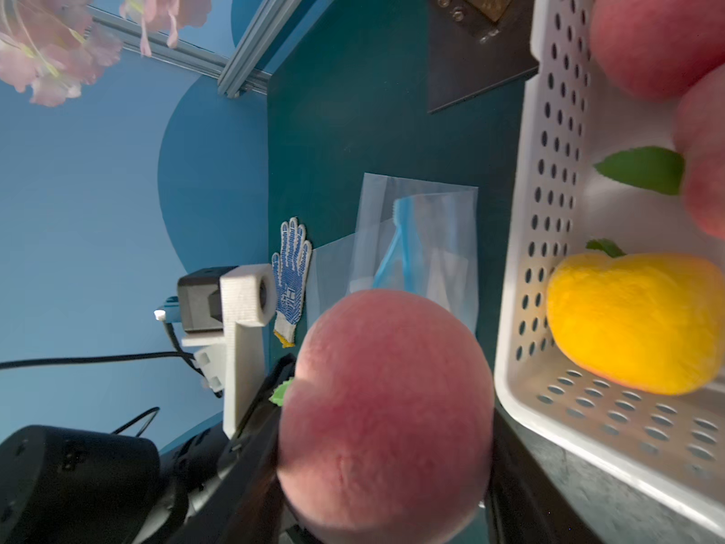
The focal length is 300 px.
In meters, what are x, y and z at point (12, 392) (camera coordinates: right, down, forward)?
(-0.566, 0.181, 0.523)

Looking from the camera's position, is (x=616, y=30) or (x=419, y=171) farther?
(x=419, y=171)

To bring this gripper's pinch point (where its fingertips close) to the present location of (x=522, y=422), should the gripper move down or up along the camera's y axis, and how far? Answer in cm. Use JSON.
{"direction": "down", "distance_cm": 3.0}

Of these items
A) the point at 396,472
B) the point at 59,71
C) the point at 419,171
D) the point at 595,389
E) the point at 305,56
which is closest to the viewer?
the point at 396,472

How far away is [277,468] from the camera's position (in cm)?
8.0

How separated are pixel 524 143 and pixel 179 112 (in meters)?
0.698

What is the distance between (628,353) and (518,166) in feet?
0.333

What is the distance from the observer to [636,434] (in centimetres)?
14.5

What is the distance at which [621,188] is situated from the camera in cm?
18.7

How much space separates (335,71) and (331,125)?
73mm

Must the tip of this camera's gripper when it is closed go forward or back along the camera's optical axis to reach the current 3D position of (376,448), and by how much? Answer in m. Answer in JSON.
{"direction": "back", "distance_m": 0.025}

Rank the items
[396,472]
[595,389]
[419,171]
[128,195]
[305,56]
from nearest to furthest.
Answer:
[396,472]
[595,389]
[419,171]
[305,56]
[128,195]

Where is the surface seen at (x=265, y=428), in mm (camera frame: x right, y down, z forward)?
(-26, 39, 85)

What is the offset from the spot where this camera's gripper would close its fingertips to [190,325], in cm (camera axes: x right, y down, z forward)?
(-10.3, -1.8, 8.4)

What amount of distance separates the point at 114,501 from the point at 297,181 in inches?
18.30

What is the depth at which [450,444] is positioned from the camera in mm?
73

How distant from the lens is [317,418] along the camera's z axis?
0.075 metres

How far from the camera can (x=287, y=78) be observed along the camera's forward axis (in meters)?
0.578

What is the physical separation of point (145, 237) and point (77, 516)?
56.3 cm

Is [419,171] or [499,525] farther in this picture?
[419,171]

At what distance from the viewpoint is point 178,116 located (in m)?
0.623

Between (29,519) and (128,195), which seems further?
(128,195)

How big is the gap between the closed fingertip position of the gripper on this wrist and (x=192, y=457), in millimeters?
149

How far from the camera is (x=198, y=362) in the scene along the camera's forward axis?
0.195 metres

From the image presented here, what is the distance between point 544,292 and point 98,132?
73.8 cm

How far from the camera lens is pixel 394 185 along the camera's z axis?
35.1 centimetres

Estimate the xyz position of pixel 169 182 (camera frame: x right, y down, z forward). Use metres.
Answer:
(-0.390, -0.171, 0.622)
